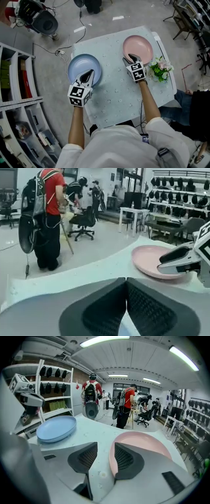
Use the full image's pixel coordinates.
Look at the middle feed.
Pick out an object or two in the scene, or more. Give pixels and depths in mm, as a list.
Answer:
- pink plate [145,261]: 481 mm

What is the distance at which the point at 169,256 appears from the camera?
0.31 metres

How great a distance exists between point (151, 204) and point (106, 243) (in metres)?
2.00

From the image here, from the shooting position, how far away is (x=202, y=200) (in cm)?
206.0

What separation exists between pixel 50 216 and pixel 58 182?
16.25 inches

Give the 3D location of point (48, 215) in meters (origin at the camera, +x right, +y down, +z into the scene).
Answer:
(-0.676, -0.391, 1.266)

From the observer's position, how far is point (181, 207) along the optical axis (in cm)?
258.1

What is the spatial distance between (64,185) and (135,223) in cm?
219.7

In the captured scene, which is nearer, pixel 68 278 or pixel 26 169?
pixel 68 278

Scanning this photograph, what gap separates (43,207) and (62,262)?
2.973ft

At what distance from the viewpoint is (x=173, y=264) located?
10.73 inches

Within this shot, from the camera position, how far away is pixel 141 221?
11.314ft

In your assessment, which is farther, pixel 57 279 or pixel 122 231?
pixel 122 231

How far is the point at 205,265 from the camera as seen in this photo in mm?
207

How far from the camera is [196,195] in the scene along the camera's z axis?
2.12 m

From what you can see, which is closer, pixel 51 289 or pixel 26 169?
pixel 51 289

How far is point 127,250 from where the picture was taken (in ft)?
1.99

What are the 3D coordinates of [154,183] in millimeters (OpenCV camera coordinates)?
(1469, -1995, 2796)
